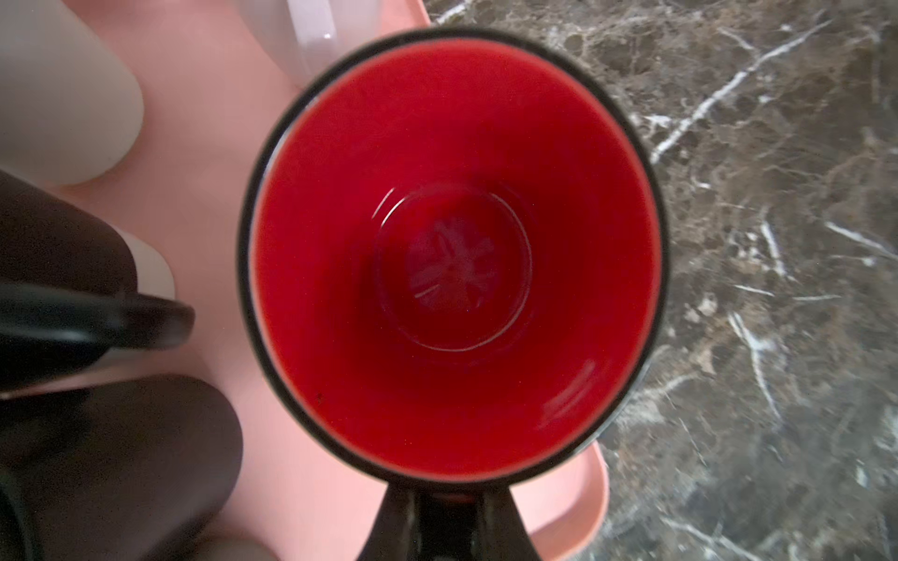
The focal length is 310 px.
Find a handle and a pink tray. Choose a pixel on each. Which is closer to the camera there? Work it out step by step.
Handle: at (98, 320), depth ≈ 9.7 cm
Pink tray: at (304, 503), depth ≈ 16.9 cm
Compare the depths: 9.7 < 16.9
Answer: handle
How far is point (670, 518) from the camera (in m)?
0.194
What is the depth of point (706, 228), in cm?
22.6
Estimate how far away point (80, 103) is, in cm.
14.6
